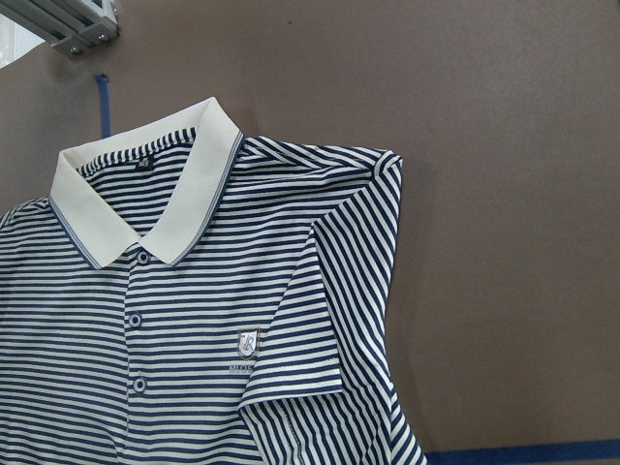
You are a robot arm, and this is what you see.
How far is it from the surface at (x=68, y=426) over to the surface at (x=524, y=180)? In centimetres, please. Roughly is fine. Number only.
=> 39
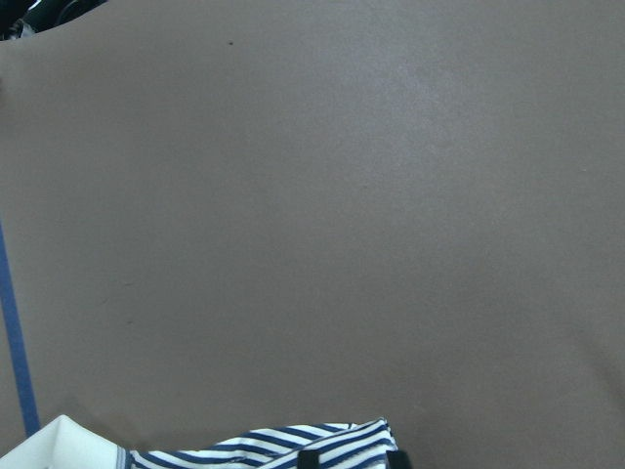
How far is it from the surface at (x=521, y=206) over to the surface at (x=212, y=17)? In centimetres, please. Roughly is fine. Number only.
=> 22
